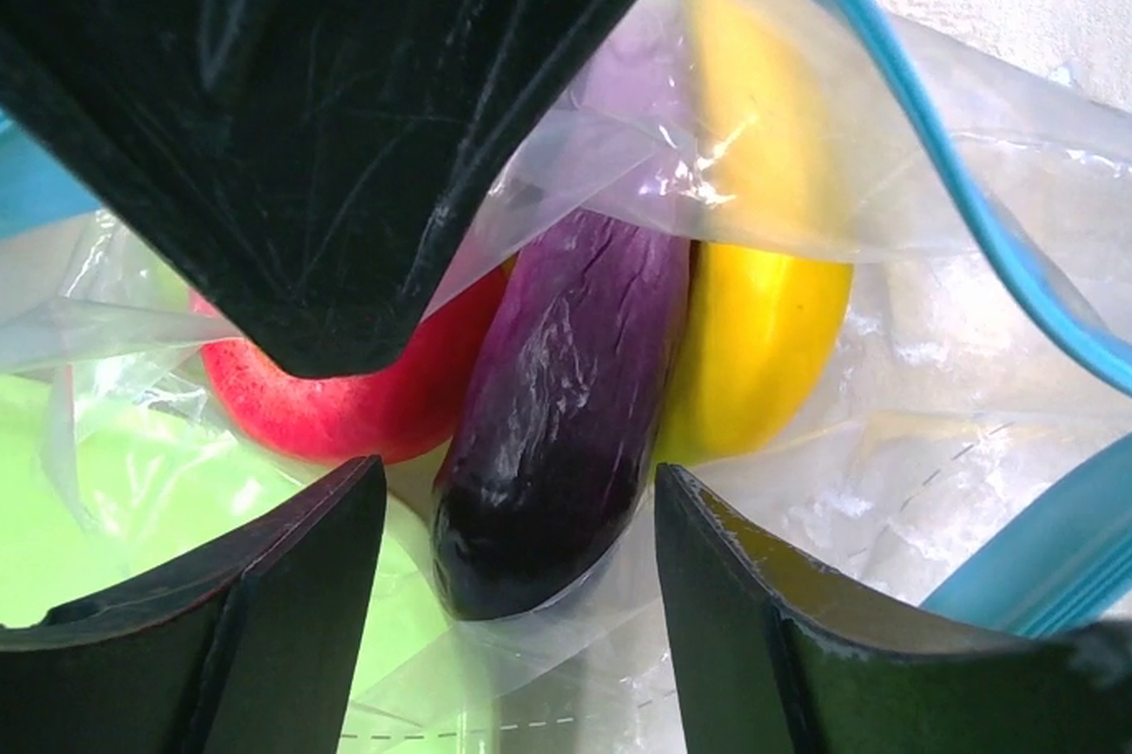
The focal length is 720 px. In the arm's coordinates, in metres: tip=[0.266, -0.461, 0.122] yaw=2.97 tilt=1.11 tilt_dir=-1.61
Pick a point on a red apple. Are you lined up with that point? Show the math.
Red apple: at (385, 414)
Where the gripper would land if it went straight down: (522, 479)
Gap right in the picture: about -0.039 m
Gap up in the picture: about 0.018 m
Picture right, in the arm's axes = (cos(yaw), sin(yaw)) = (cos(2.97), sin(2.97)) = (-0.985, 0.171)
Picture up, in the arm's axes = (-sin(yaw), cos(yaw)) = (-0.171, -0.985)
Move = gap right * picture right + gap up * picture up = -0.039 * (-0.985, 0.171) + 0.018 * (-0.171, -0.985) = (0.035, -0.024) m
New position = tip + move = (0.266, -0.461) + (0.035, -0.024) = (0.301, -0.485) m
Length of the move = sqrt(0.035^2 + (-0.024)^2) = 0.042 m
Lined up (within 0.02 m)? 0.042 >= 0.02, so no
